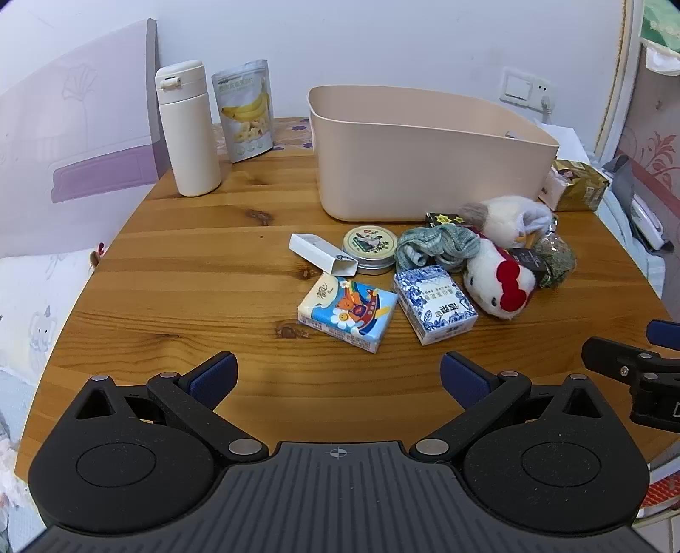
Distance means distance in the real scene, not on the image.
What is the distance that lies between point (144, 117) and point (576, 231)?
0.81 m

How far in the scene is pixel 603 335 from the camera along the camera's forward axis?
9.24 inches

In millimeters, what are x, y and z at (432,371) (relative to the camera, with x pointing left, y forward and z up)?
(-68, 218, -67)

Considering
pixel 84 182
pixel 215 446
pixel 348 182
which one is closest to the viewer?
pixel 215 446

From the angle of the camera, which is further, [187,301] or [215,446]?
[187,301]

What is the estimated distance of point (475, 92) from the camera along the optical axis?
594 millimetres

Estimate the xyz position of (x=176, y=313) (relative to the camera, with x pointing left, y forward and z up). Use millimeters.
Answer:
(142, 250, -30)

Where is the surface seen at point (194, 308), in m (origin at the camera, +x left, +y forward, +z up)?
(0.125, 0.255, -0.025)

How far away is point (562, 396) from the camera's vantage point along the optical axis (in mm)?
71

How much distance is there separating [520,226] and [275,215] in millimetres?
260

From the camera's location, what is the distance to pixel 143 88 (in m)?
0.47

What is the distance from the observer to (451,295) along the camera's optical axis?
0.790 ft

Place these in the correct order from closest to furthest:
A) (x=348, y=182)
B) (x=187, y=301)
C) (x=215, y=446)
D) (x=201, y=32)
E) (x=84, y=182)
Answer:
(x=215, y=446), (x=187, y=301), (x=348, y=182), (x=201, y=32), (x=84, y=182)

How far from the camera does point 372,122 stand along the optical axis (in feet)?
1.40

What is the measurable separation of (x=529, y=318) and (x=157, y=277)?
0.36 meters

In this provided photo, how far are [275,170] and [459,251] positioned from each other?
30.5 cm

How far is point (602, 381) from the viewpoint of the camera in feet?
0.66

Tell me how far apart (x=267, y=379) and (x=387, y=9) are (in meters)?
0.69

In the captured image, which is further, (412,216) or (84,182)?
(84,182)

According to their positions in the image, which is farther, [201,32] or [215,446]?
[201,32]

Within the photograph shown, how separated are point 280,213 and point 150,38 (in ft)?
1.79

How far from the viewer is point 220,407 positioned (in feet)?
0.64

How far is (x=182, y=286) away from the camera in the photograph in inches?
10.74
